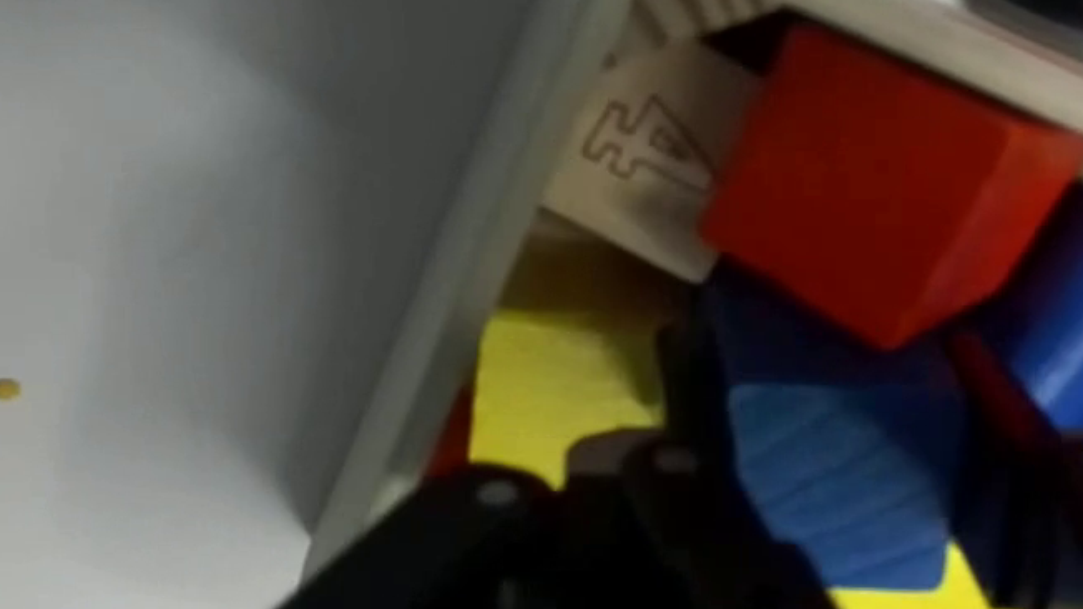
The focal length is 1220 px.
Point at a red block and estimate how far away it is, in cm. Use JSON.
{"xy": [882, 185], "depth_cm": 14.3}
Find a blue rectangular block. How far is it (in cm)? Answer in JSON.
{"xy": [844, 482], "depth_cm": 14.9}
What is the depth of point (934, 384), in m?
0.147
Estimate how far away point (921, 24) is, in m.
0.132
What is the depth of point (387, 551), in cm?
11.0
